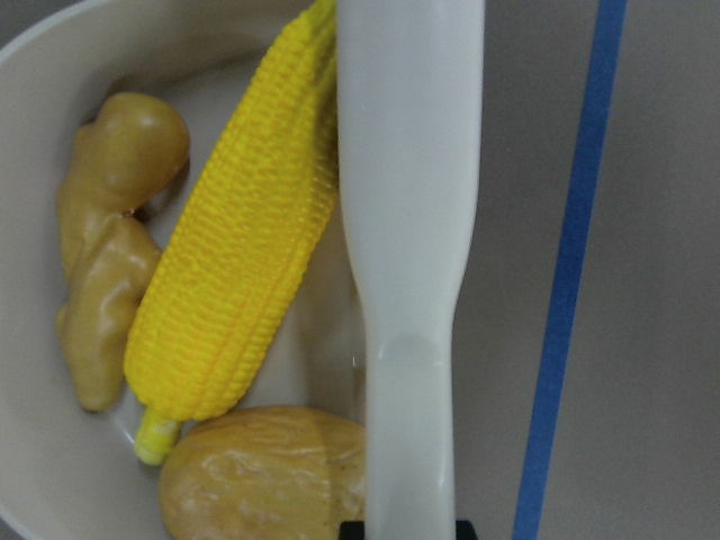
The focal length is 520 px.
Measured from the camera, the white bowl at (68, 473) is 20.6 centimeters away.
